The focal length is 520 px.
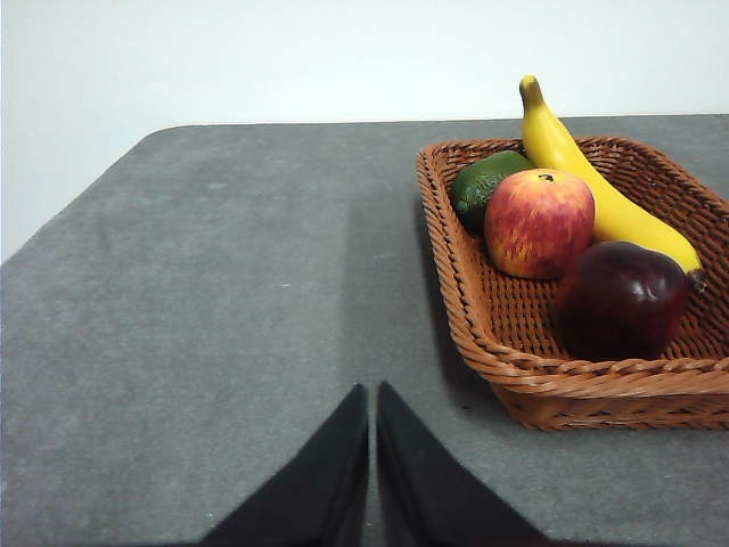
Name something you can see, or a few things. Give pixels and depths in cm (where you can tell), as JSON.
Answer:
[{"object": "red-orange apple", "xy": [538, 222], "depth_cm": 32.0}, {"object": "banana", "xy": [592, 184]}, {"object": "wicker basket", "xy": [478, 309], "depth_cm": 25.6}, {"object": "green fruit", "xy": [484, 186], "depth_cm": 38.4}]

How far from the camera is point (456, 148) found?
447mm

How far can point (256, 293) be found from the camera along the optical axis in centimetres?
36.5

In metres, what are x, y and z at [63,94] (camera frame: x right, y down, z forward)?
(-0.398, -0.232, 0.667)

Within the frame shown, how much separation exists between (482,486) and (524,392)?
0.140 m

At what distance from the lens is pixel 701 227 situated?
0.343 meters

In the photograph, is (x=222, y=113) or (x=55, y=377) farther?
(x=222, y=113)

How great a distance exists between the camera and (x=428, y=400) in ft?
0.913

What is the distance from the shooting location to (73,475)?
24.2cm

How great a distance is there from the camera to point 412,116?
70.6 cm

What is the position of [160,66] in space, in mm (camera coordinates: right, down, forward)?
(-269, -262, 657)

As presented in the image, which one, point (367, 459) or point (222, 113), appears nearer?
point (367, 459)

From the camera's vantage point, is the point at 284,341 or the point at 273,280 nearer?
the point at 284,341

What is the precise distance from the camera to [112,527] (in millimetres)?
220

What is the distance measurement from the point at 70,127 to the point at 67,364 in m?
0.509

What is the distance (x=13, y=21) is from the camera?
24.31 inches

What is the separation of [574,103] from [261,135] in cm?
42.2

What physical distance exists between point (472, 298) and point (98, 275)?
11.31 inches
